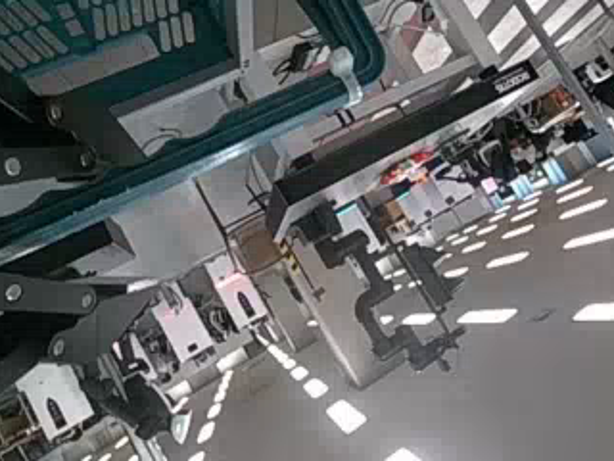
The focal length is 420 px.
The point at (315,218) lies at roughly 1.7 meters from the camera.
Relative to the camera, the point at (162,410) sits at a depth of 2.2 meters.
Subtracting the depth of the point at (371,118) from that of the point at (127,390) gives 0.5 meters.
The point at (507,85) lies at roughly 1.6 meters from the camera.
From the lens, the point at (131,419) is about 2.1 meters away.
